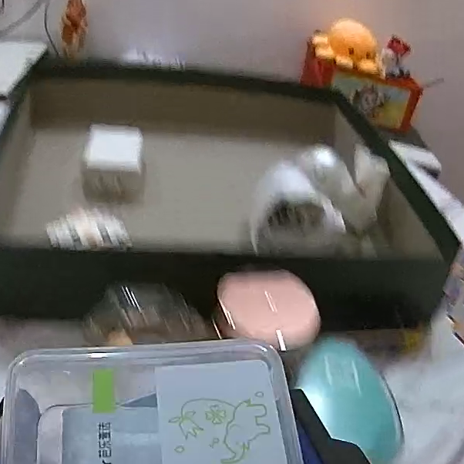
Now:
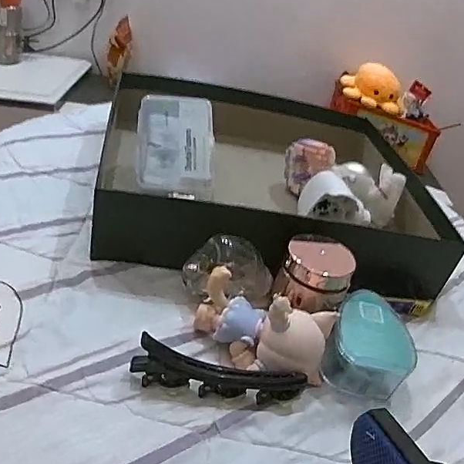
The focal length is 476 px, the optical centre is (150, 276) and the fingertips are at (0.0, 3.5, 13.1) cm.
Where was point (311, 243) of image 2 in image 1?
[252, 285]
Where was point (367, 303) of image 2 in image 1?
[335, 359]
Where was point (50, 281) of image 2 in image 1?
out of view
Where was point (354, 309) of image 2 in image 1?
[319, 371]
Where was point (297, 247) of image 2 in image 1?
[231, 295]
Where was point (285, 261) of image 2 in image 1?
[217, 313]
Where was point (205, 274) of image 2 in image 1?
[105, 339]
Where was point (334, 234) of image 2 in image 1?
[289, 266]
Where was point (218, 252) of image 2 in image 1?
[118, 309]
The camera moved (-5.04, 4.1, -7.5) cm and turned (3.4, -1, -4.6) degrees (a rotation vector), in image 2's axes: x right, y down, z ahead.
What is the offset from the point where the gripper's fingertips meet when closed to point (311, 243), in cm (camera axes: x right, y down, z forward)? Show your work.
In image 1: (252, 285)
Lens distortion: small
With the camera's turn undone = (252, 285) rotated by (-3.4, 1, 4.6) degrees = (259, 322)
Parallax in y = 322 − 243 = 79 px
Pixels from centre = 322 − 276 = 46 px
Depth = (focal length × move down − pixels from centre × move ahead) / parallax = (476 × 4.1 − 46 × (-7.5)) / 79 = (1951.6 − (-345)) / 79 = 2296.6 / 79 = 29.1 cm
Right of the camera ≈ 10.2 cm
Down from the camera ≈ -2.1 cm
From the fingertips = (right, down, depth) − fingertips = (10.2, -2.1, 29.1) − (0.0, 3.5, 13.1) = (10.2, -5.6, 16.0) cm
Would closing now pinch that exact spot? no
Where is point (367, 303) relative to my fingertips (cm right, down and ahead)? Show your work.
In image 1: (335, 359)
Lens distortion: large, but it has little effect on this depth
With the camera's turn undone = (335, 359) rotated by (-3.4, 1, 4.6) degrees = (339, 404)
Parallax in y = 404 − 303 = 101 px
Pixels from centre = 404 − 276 = 128 px
Depth = (focal length × move down − pixels from centre × move ahead) / parallax = (476 × 4.1 − 128 × (-7.5)) / 101 = (1951.6 − (-960)) / 101 = 2911.6 / 101 = 28.8 cm
Right of the camera ≈ 14.2 cm
Down from the camera ≈ 1.7 cm
From the fingertips = (right, down, depth) − fingertips = (14.2, 1.7, 28.8) − (0.0, 3.5, 13.1) = (14.2, -1.8, 15.7) cm
Would closing now pinch that exact spot? no
